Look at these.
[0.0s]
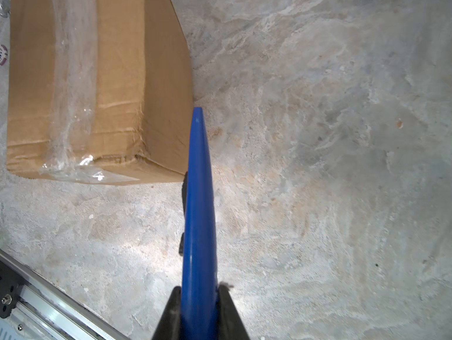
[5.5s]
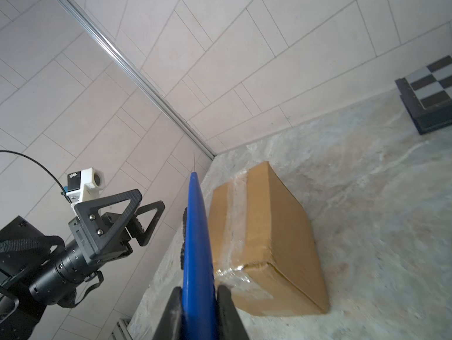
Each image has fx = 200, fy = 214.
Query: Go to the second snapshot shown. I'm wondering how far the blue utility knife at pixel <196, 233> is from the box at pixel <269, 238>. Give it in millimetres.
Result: 176 mm.
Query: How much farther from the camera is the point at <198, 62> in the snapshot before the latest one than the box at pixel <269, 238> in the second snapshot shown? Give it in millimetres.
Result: 56 mm.
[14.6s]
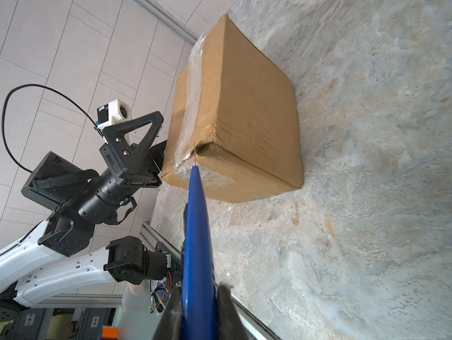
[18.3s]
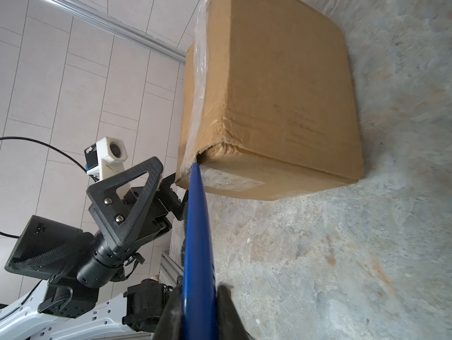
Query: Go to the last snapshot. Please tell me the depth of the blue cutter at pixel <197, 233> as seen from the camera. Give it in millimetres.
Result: 95 mm.
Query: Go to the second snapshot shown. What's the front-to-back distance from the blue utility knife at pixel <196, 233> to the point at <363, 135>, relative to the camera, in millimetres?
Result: 382 mm.
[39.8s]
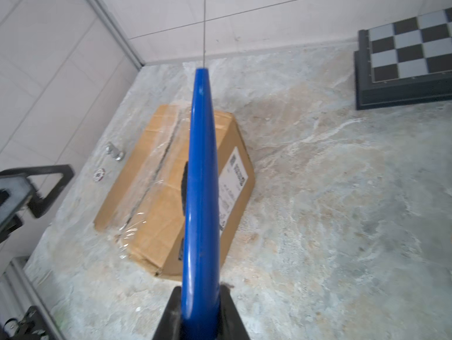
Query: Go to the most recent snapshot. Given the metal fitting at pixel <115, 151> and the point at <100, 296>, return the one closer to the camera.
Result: The point at <100, 296>.
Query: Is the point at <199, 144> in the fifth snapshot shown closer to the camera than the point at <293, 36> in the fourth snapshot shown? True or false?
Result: True.
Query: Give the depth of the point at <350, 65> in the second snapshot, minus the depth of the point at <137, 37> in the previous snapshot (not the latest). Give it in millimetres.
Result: -198 mm.
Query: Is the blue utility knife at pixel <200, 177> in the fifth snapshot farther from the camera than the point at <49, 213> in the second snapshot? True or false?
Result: False.
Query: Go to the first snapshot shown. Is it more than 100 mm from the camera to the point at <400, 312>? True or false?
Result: True.
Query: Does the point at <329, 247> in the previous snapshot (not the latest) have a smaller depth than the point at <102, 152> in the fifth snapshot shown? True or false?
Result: True.
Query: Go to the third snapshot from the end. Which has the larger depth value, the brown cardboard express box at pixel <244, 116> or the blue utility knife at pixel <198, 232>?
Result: The brown cardboard express box.
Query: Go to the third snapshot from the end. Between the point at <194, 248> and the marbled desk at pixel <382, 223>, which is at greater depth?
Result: The marbled desk at pixel <382, 223>.
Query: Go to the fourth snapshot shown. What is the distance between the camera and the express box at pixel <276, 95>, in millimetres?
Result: 172 mm.
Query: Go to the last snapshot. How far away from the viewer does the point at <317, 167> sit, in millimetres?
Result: 342 mm.
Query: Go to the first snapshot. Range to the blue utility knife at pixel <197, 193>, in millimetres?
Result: 87 mm.
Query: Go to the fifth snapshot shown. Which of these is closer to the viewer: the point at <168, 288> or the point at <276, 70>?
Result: The point at <168, 288>.
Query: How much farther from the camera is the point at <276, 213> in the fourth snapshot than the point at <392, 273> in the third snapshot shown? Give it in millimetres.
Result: 109 mm.
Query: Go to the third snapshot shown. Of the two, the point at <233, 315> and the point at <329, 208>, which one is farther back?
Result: The point at <329, 208>.
